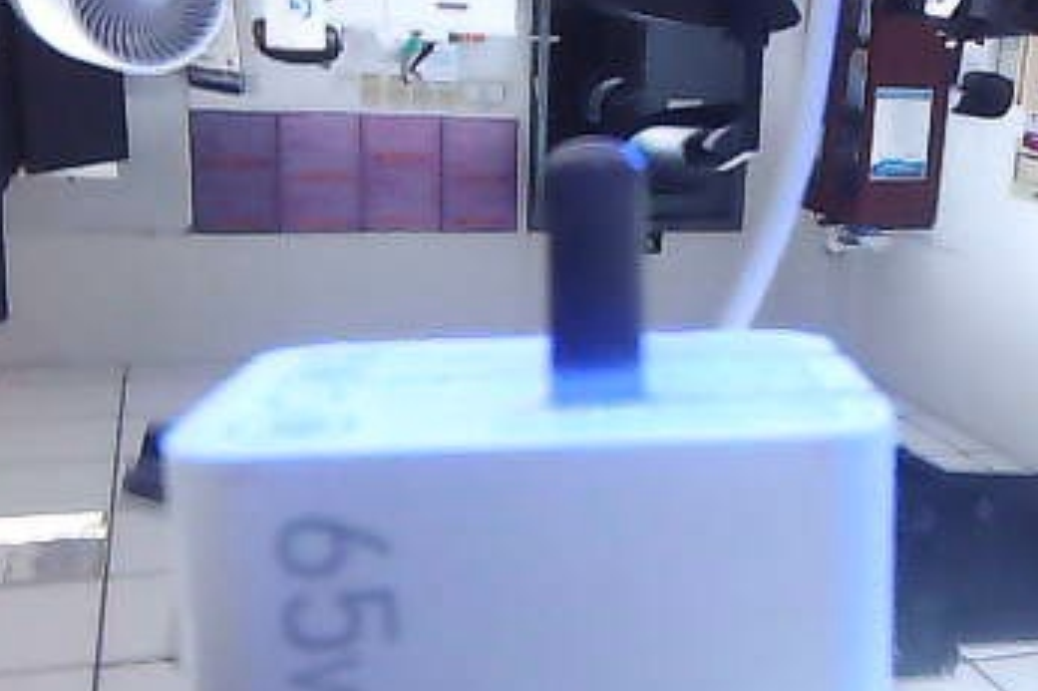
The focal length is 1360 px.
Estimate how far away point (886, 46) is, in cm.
584.8
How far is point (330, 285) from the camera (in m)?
6.00
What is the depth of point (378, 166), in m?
5.88
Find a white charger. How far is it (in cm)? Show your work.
Pixel: (536, 674)
Edge pixels: (186, 604), (892, 604)
Apparent size = 892 − 186 = 706 px
Real size ≈ 4.1 cm
Distance from the camera = focal length × real size ÷ apparent size = 1360 × 4.1 ÷ 706 = 7.9 cm
